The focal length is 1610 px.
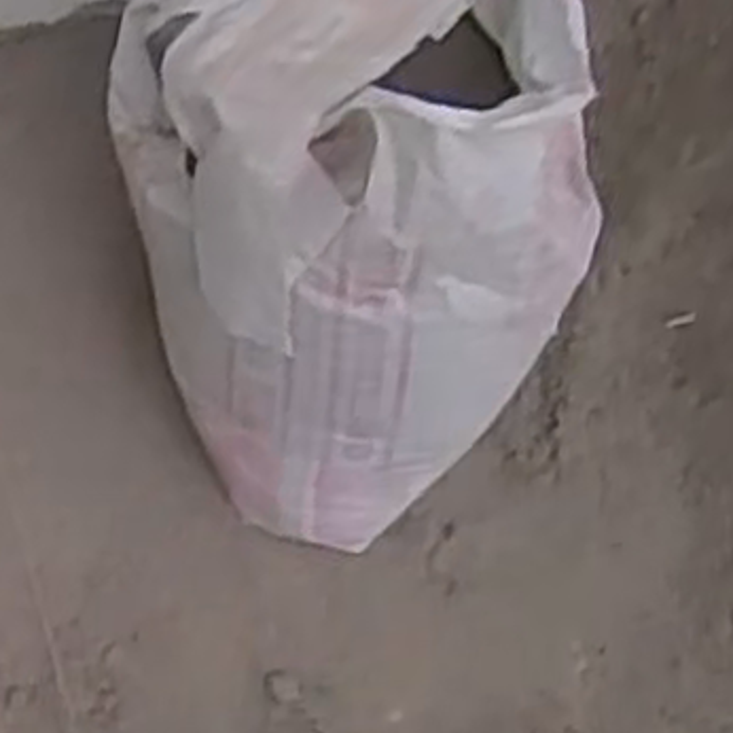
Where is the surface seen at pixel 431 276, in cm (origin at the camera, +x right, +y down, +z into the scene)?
(4.1, -5.8, 107.7)

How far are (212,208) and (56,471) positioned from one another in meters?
0.339

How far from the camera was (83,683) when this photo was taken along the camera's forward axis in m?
1.234

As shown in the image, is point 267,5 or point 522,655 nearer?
point 267,5

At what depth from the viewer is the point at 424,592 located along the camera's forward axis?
1.320 meters

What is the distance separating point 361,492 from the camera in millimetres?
1269

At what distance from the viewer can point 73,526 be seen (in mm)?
1273

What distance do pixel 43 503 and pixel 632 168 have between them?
1.966 ft

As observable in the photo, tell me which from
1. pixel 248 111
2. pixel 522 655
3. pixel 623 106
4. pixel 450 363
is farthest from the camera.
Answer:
pixel 623 106

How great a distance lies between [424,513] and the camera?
1330 millimetres

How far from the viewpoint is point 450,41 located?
110.4cm

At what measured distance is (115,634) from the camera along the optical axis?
4.087ft

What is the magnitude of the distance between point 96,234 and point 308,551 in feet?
1.009

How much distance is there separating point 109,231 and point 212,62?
10.37 inches

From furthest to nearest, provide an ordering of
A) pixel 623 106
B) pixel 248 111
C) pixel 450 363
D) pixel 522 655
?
pixel 623 106 → pixel 522 655 → pixel 450 363 → pixel 248 111

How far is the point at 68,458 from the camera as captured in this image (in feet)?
4.274

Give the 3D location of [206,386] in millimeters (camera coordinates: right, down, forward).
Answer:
(-118, 15, 1192)

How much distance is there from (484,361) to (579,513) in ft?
0.816

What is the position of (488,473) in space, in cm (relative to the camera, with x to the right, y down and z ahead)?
(10.0, 8.9, 135.4)

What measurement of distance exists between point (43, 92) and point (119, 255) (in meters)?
0.189

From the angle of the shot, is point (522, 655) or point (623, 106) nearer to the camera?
point (522, 655)

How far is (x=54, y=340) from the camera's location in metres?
1.320
